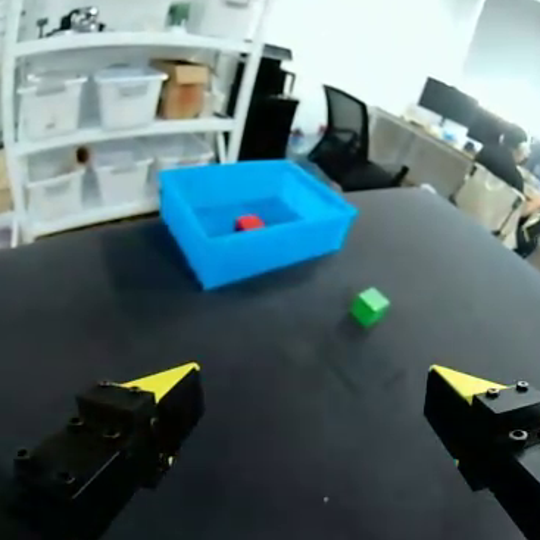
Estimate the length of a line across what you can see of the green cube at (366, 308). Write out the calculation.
Actual span ≈ 4.4 cm
Edges: (356, 319), (382, 293)
Span in the image = √((382 − 356)² + (319 − 293)²) = 37 px
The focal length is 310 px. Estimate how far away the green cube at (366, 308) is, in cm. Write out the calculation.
Distance = focal length × actual span ÷ span in the image = 310 × 4.4 ÷ 37 = 36.9 cm
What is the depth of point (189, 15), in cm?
100.0
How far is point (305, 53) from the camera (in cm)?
190.1
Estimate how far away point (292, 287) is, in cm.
37.6
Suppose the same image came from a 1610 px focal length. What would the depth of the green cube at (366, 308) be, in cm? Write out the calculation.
Distance = focal length × actual span ÷ span in the image = 1610 × 4.4 ÷ 37 = 191.5 cm
